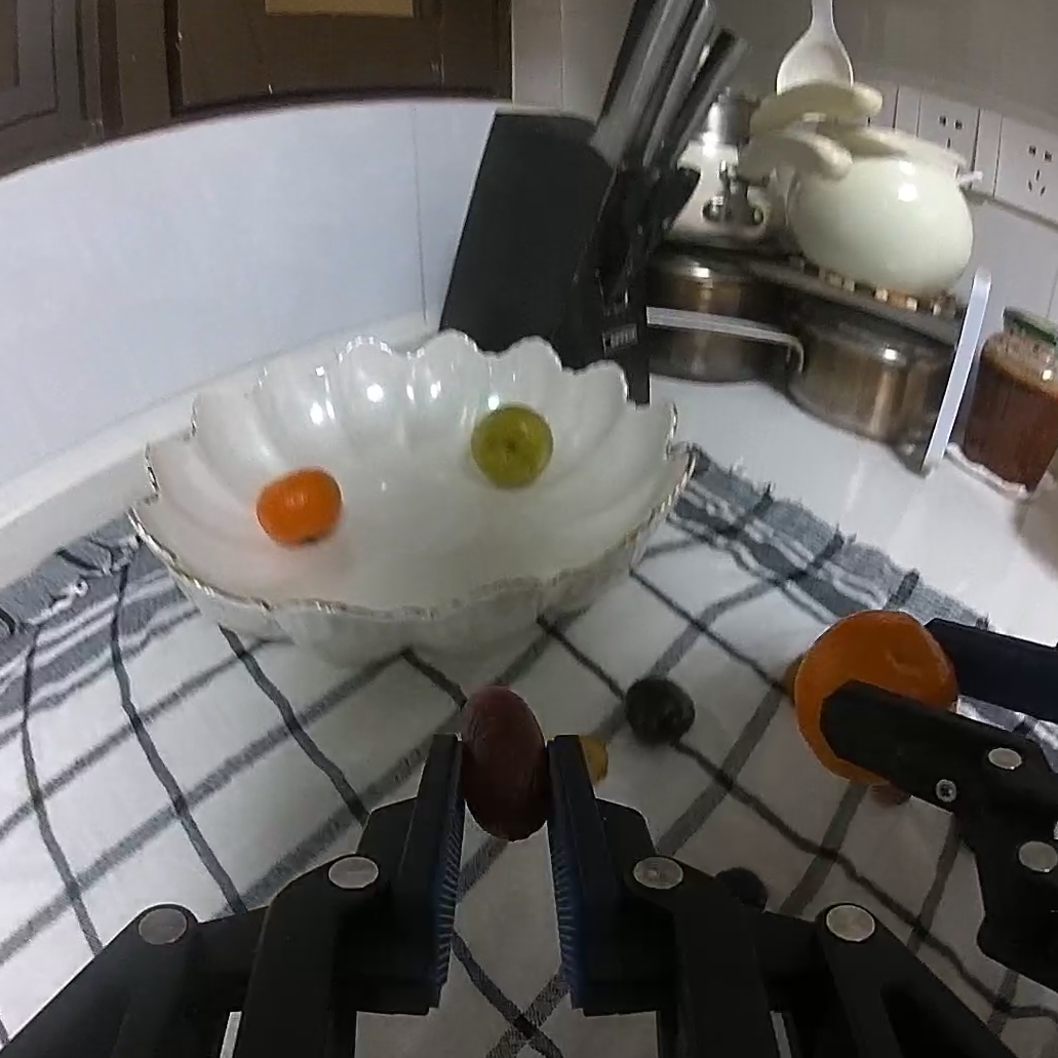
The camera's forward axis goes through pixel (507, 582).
What are the coordinates, in m, of the jar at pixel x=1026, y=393 in a camera-centered frame with axes x right, y up, z backward? -> [0.427, 0.164, -0.365]
